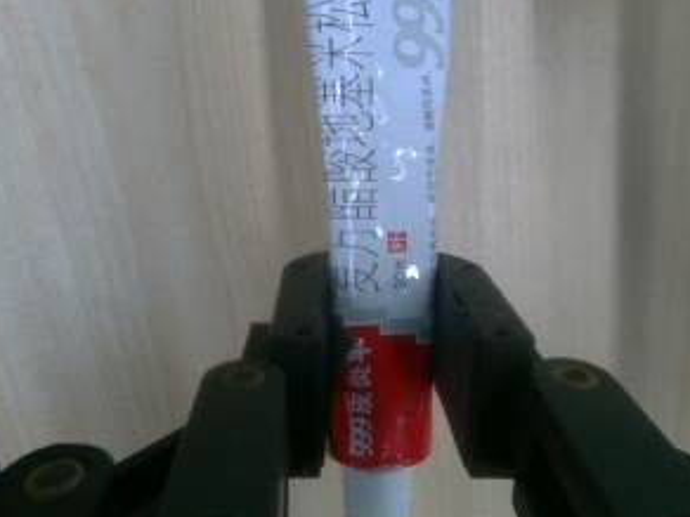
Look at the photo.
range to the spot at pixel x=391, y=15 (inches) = 3.0
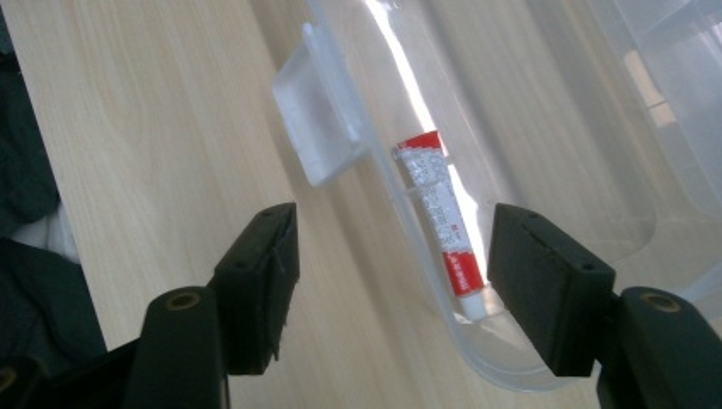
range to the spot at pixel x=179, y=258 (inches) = 10.3
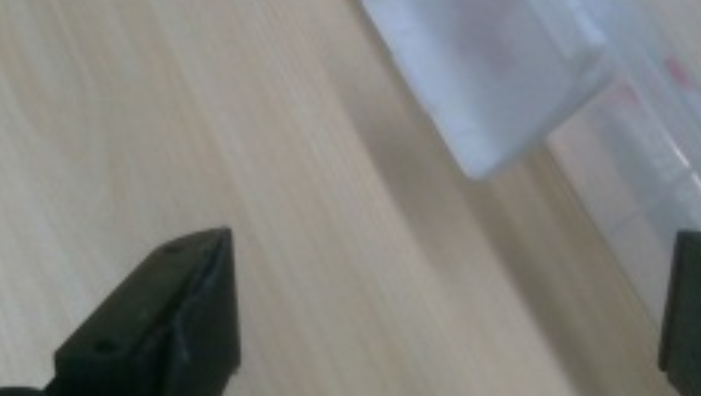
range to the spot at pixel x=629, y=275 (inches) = 8.6
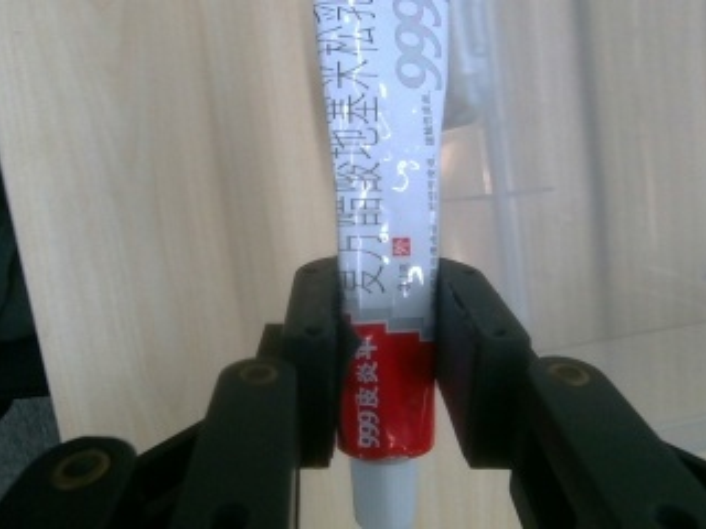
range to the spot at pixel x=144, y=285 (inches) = 9.7
